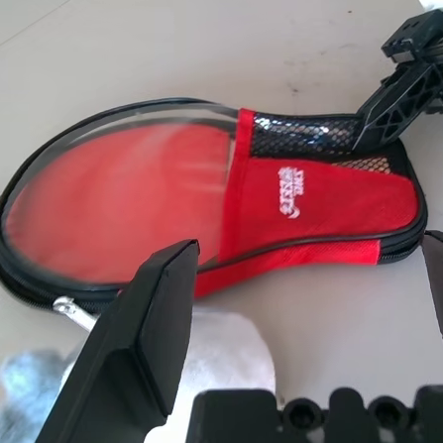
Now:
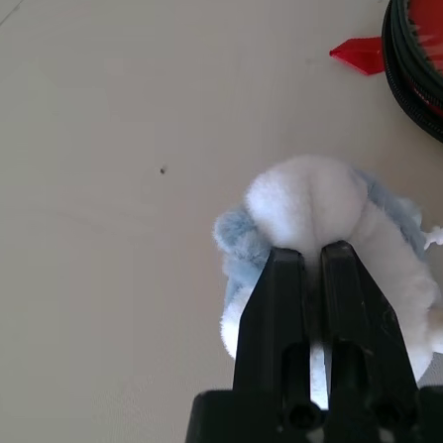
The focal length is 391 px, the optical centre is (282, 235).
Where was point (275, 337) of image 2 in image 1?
on the gripper
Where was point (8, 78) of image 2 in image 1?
out of view
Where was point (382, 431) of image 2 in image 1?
on the gripper
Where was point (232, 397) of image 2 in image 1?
on the gripper
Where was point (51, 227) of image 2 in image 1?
out of view
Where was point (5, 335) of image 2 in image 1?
out of view
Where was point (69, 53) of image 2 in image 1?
out of view
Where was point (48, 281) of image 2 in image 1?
out of view
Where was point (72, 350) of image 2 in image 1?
out of view
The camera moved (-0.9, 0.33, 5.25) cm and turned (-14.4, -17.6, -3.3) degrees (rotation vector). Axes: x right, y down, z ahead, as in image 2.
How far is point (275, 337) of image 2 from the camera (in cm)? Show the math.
Match in image 1: it moves with the camera, so can't triangulate
Depth by eye ≈ 7.8 cm
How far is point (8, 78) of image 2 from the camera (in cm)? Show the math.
Match in image 1: out of view, so can't triangulate
Depth by eye ≈ 29.4 cm
